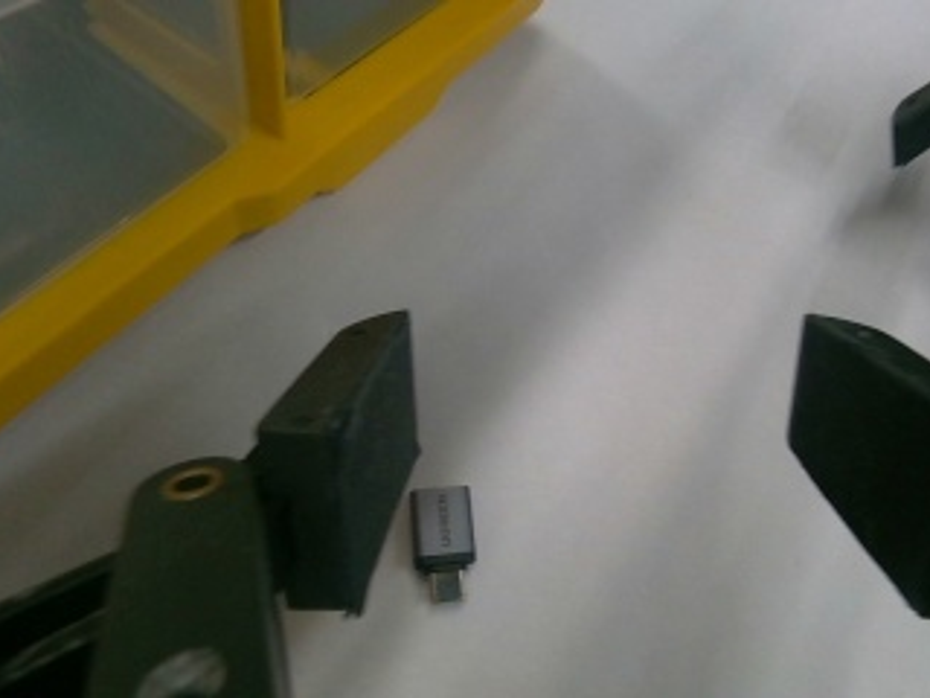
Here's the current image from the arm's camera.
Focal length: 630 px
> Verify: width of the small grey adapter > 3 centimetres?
no
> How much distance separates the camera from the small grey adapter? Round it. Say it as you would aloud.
fifteen centimetres
